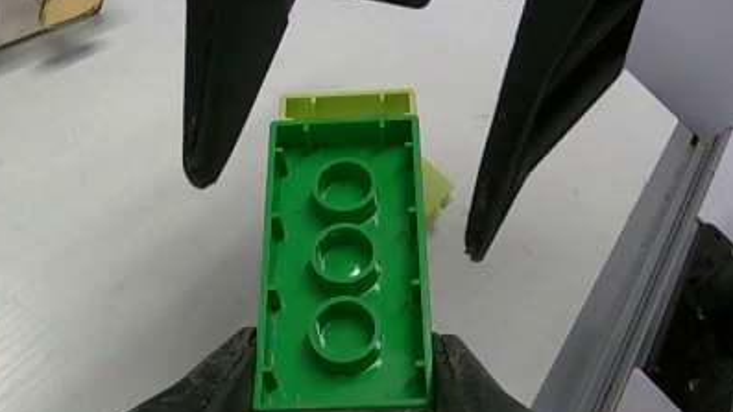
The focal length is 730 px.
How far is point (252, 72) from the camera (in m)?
0.190
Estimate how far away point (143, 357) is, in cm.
33.4
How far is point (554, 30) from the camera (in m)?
0.148
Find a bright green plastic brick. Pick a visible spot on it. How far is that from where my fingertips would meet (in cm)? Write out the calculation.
Where the fingertips would meet: at (349, 349), depth: about 14.9 cm
Bright green plastic brick: at (346, 292), depth: about 13.9 cm
Forward = object depth - fingertip depth = 13.9 - 14.9 = -1.0 cm
Right of the fingertips: about 0.0 cm
Down from the fingertips: about -1.2 cm
Total distance = sqrt(forward^2 + right^2 + down^2) = sqrt((-1.0)^2 + 0.0^2 + (-1.2)^2) = 1.6 cm
